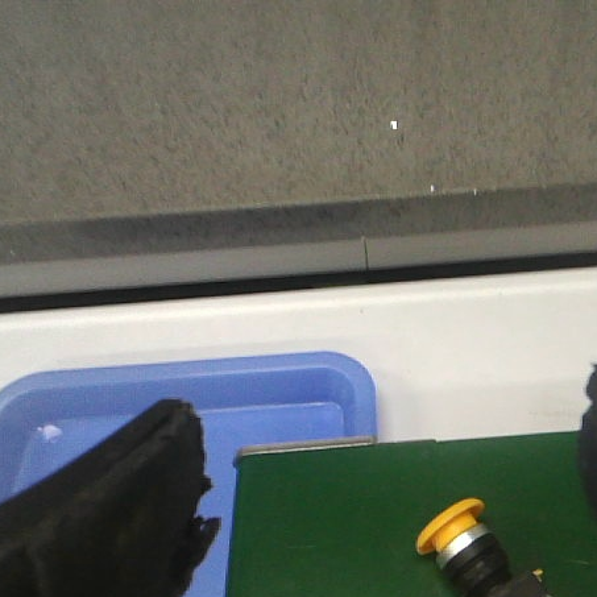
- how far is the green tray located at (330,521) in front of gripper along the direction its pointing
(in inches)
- I'd say 6.8 in.
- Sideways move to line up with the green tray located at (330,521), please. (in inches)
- Roughly 1.1 in to the left.
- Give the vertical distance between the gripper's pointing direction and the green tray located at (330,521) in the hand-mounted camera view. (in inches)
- Looks like 6.1 in down.
